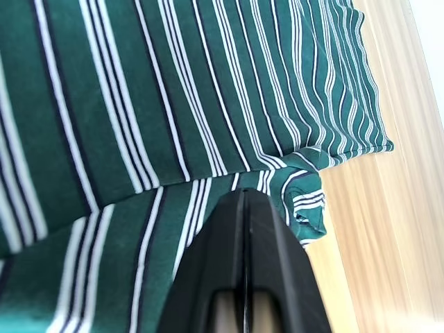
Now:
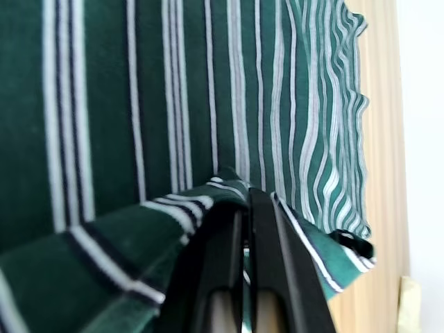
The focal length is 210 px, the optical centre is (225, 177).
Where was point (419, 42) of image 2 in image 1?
out of view
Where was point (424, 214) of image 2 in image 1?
out of view
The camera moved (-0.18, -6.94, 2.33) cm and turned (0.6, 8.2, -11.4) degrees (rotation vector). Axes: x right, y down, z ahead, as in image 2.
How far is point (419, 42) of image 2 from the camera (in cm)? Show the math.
In image 1: out of view, so can't triangulate
Depth by eye ≈ 54.5 cm
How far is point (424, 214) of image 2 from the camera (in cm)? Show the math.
In image 1: out of view, so can't triangulate
Depth by eye ≈ 58.3 cm
